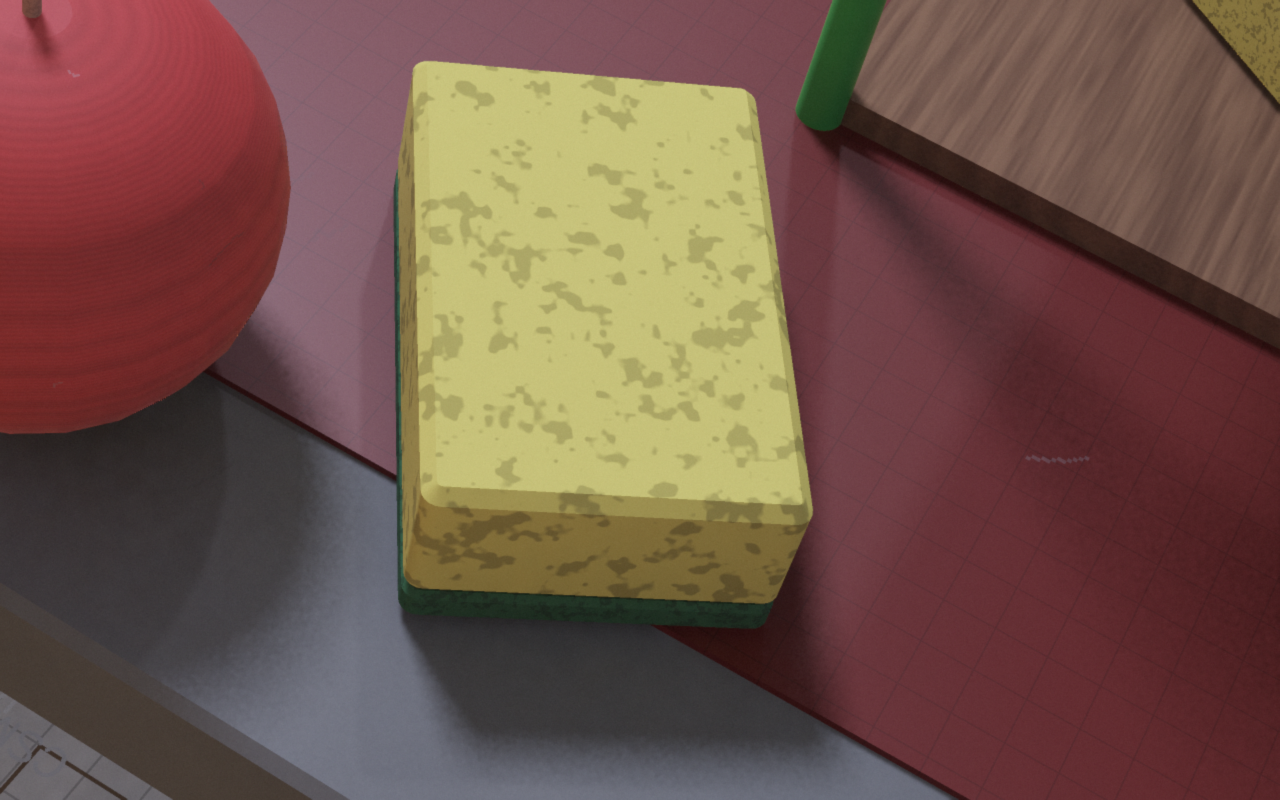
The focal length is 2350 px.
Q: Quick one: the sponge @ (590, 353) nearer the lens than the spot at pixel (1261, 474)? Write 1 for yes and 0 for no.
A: 1
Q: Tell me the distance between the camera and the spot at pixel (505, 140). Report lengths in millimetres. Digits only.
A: 359
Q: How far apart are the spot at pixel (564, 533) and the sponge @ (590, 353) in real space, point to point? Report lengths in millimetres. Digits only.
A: 28
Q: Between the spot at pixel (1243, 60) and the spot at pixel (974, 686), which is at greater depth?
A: spot at pixel (1243, 60)
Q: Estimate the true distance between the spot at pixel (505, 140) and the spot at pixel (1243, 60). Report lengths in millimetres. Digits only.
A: 157
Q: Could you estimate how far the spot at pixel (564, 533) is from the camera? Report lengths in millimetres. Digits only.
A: 326
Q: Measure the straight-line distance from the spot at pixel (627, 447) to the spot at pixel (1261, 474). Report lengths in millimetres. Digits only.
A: 121
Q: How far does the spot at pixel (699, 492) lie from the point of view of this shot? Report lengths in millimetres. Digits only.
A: 326
